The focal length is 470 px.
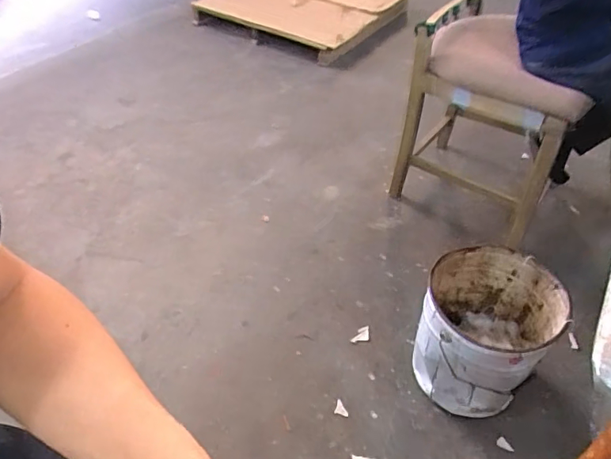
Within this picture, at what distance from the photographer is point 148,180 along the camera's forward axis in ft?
6.22

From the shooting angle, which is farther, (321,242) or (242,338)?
(321,242)

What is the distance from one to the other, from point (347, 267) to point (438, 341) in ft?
1.74

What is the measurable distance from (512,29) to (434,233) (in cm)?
68.1

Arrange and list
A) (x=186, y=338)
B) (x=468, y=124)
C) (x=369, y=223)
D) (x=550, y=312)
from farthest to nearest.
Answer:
(x=468, y=124)
(x=369, y=223)
(x=186, y=338)
(x=550, y=312)

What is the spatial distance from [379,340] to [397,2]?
1985mm

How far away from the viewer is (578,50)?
3.937 feet

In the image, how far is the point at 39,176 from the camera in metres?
1.95

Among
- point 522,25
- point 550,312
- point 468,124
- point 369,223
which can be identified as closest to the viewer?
point 550,312

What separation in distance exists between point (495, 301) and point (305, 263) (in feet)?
2.05

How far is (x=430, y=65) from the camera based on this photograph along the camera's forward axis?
55.42 inches

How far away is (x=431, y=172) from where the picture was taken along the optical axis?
1705mm

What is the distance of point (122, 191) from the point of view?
186.0 centimetres

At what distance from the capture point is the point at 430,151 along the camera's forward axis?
204.5 centimetres

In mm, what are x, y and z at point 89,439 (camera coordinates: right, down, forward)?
(-142, 138, 311)

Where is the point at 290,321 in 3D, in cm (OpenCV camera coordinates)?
(-4.4, 28.0, 143.9)

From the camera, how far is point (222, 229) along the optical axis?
5.572ft

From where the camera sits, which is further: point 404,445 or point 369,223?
point 369,223

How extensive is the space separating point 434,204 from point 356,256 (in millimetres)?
384

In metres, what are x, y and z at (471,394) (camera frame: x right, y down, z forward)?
(0.392, 0.390, 1.122)

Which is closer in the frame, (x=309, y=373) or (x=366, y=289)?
(x=309, y=373)

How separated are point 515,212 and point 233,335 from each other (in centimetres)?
98.5

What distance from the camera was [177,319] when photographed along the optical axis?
1.45 meters
